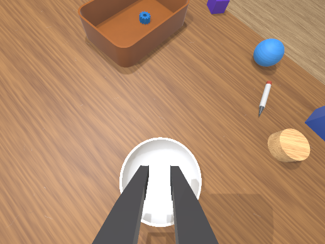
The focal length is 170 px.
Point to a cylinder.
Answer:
(289, 146)

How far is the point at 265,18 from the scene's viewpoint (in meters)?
1.457

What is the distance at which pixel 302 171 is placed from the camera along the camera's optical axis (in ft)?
1.008

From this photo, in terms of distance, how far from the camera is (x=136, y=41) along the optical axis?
28.3cm

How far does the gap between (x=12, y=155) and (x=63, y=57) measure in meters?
0.188

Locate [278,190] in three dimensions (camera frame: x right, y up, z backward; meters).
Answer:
(0.194, -0.113, -0.291)

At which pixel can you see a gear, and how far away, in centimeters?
[144, 18], 35.2 centimeters

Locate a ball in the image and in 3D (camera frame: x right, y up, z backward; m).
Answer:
[268,52], at (0.213, 0.142, -0.327)

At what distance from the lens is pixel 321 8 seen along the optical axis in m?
1.612

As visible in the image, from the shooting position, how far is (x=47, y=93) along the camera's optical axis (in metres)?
0.292

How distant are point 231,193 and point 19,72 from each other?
1.389 ft

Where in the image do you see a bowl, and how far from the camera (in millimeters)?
(160, 176), 270 millimeters

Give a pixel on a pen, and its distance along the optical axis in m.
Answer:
(264, 96), 0.336 m

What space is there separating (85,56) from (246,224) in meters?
0.405

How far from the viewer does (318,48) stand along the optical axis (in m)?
1.413

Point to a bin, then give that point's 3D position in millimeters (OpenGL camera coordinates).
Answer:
(125, 19), at (-85, 235, -362)

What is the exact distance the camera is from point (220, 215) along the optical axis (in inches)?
10.55

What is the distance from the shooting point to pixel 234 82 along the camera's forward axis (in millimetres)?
349

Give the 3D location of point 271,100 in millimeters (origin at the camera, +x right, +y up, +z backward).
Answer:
(226, 48, -347)
